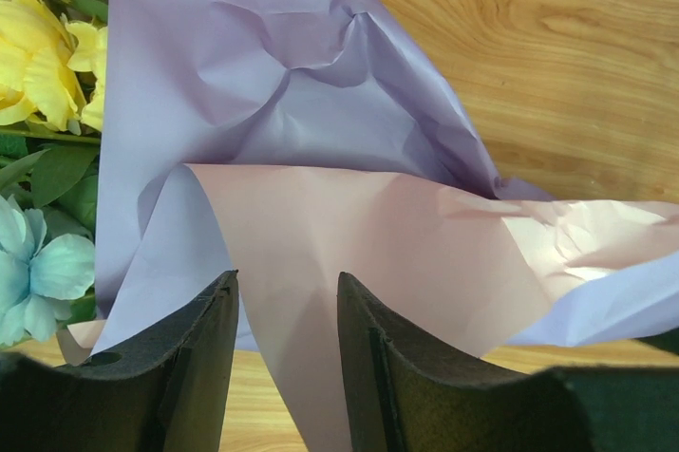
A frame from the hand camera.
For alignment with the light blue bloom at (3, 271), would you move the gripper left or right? left
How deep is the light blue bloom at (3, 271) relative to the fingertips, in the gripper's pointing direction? 0.3 inches
